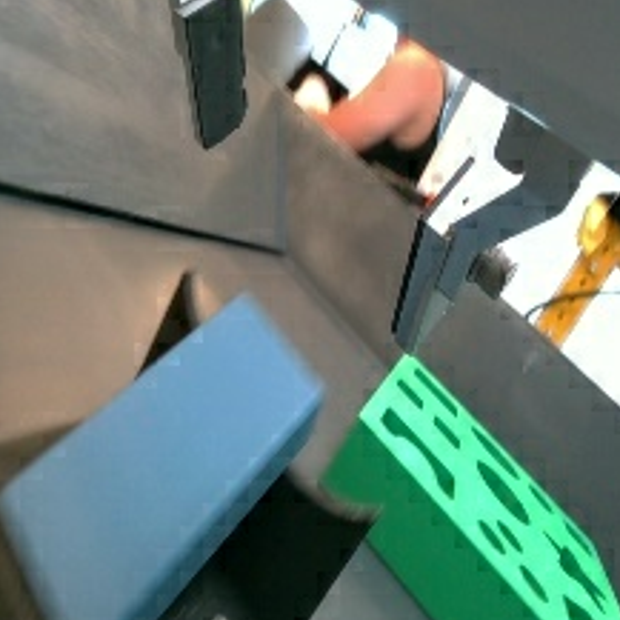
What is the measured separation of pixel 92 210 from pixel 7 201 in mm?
77

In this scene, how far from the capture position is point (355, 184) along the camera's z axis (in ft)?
2.082

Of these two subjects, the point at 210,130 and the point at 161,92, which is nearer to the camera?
the point at 210,130

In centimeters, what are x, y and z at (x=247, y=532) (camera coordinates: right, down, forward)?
(-2.7, 7.3, 19.4)

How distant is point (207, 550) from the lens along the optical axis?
0.493ft

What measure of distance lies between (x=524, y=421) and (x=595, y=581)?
0.177 metres

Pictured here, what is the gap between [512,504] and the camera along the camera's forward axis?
403mm

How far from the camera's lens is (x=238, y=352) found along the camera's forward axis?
172 mm

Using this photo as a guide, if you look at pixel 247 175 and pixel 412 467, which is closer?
pixel 412 467

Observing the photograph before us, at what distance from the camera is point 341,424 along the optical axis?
1.323ft

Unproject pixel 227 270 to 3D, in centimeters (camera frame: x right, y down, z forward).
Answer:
(-9.0, -3.3, 47.8)

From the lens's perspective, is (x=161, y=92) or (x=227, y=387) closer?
(x=227, y=387)

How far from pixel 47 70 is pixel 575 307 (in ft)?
1.983

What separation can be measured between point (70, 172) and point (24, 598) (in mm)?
287

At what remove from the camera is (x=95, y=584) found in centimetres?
12.4

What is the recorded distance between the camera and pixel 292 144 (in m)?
0.674

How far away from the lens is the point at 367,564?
0.289m

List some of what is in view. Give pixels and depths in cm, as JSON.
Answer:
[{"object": "block", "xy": [158, 490], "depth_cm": 14.1}]
